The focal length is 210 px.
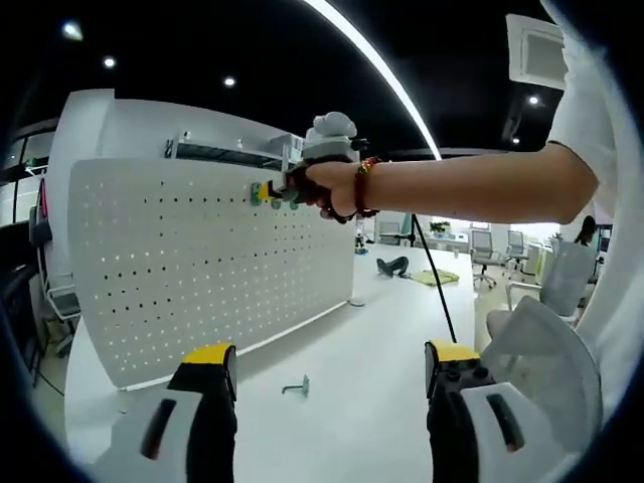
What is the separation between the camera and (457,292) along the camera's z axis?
0.756 metres

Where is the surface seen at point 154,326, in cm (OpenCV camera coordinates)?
(-27.6, 12.8, 23.9)

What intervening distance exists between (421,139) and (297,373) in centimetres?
531.6

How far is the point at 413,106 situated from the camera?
2.299 metres

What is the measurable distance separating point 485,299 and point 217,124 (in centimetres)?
462.7

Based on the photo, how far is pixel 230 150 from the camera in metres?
2.146

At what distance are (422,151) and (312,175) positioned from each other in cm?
574.2

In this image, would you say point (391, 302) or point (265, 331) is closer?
point (265, 331)

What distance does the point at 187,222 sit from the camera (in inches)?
11.10

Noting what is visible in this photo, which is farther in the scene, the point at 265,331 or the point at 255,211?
the point at 265,331

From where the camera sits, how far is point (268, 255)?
42.1cm

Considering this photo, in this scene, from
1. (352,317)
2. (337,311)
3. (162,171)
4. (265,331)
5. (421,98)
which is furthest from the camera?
(421,98)

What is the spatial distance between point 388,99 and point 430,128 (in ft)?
4.463

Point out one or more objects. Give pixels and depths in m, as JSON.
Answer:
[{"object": "white table", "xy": [372, 352], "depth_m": 0.410}, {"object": "yellow-green cloth", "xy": [426, 278], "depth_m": 0.945}, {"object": "loose green hook", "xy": [302, 387], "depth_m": 0.300}, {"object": "white perforated mounting plate", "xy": [181, 262], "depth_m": 0.280}]

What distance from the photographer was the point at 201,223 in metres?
0.303

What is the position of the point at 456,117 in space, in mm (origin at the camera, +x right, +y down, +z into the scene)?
(2396, -2387, 2856)

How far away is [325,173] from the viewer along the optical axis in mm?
254

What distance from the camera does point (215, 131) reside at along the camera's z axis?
238.4 centimetres
